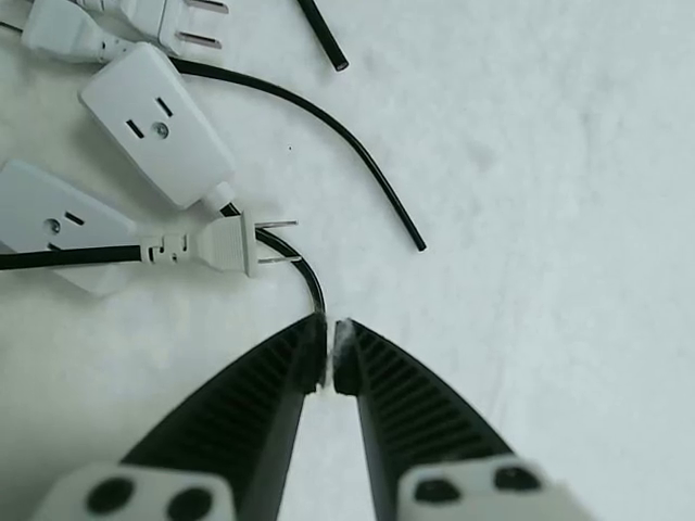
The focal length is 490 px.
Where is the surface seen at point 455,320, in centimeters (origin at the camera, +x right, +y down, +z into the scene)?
(4.0, 2.4, 19.8)

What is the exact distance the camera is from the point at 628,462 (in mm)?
209

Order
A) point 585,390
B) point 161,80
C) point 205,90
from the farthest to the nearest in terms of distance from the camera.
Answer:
point 585,390 → point 205,90 → point 161,80

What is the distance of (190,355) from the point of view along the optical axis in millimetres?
191

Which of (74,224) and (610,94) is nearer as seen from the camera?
(74,224)

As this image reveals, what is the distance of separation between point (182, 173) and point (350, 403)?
10.8 cm

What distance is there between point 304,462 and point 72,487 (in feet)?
0.45

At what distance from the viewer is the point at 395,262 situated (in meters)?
0.19

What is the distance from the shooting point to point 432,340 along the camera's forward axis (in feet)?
0.65

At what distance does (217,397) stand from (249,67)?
13.1cm

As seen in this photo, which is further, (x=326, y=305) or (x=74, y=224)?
(x=326, y=305)

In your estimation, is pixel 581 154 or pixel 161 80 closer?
pixel 161 80

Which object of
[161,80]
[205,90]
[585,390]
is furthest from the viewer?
[585,390]

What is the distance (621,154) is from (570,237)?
3.9 cm

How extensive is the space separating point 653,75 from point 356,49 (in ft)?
0.39

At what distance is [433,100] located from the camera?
0.624 feet

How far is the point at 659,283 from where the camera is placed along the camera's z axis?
8.05 inches

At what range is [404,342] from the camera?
0.20 metres

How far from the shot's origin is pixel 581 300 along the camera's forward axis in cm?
20.2

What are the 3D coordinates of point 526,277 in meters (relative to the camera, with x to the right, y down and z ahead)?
(0.069, 0.007, 0.199)

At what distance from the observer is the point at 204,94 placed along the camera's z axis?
182 millimetres

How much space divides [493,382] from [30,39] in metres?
0.21

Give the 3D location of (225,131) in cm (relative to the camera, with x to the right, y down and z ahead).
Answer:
(-5.0, -4.9, 18.4)
